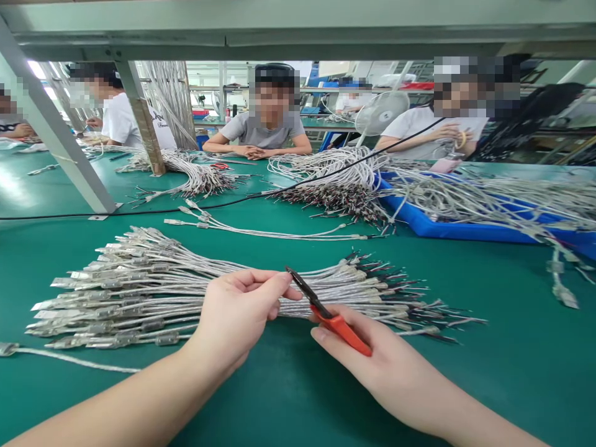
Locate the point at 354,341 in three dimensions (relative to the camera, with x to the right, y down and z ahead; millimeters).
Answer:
(47, 146, 209)

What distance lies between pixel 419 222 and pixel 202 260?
52.2 cm

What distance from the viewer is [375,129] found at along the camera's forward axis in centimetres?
219.8

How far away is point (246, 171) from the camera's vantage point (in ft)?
2.60

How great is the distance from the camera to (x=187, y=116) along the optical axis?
4.731ft

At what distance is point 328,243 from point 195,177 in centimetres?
50.7

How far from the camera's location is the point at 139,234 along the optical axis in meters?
0.32

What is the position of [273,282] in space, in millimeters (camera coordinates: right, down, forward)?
(-26, 81, 202)

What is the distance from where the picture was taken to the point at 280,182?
0.73 m

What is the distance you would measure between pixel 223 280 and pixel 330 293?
18.6cm

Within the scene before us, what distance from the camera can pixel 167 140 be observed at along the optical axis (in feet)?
3.59

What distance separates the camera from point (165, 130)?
1051mm

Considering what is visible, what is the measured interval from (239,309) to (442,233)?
0.55 m

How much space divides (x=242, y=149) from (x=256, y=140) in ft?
0.61

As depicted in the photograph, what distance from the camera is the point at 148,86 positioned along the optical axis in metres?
1.23

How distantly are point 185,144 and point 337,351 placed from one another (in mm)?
2252

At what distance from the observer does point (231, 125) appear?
939 mm

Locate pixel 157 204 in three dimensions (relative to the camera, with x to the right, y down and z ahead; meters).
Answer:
(-0.392, -0.074, 0.461)

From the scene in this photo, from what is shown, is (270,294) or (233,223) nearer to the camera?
(270,294)
